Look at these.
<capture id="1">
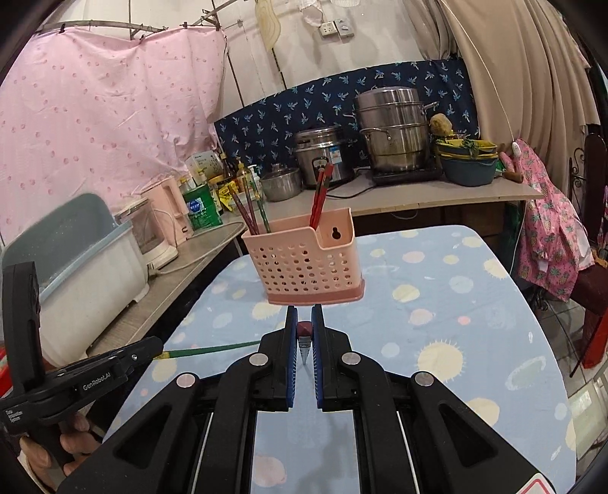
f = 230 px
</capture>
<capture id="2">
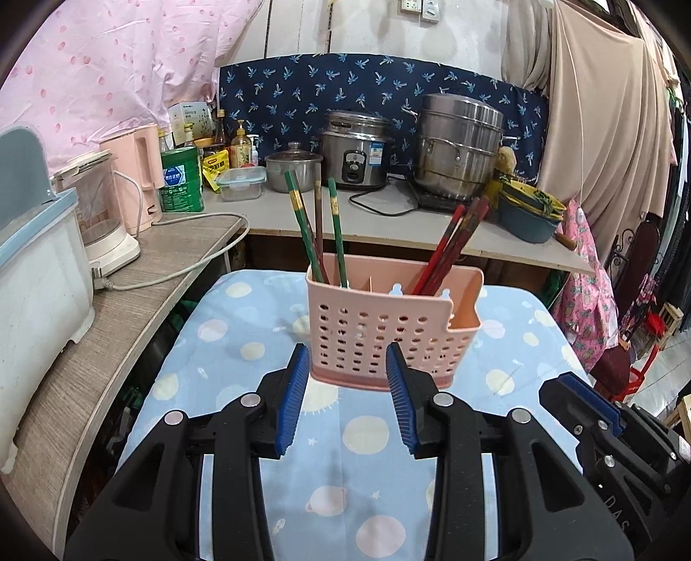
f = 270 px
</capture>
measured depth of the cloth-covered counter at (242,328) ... 37.0 centimetres.
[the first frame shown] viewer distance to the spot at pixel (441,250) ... 43.5 centimetres.
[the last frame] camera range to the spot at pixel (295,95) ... 87.7 centimetres.
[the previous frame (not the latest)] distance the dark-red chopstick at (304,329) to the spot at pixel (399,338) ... 23.8 centimetres.
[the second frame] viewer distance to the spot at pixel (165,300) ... 31.4 centimetres.
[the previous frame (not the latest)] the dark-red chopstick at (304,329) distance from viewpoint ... 11.2 centimetres.
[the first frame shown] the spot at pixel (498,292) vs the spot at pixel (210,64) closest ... The spot at pixel (498,292).
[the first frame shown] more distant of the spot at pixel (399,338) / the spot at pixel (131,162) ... The spot at pixel (131,162).
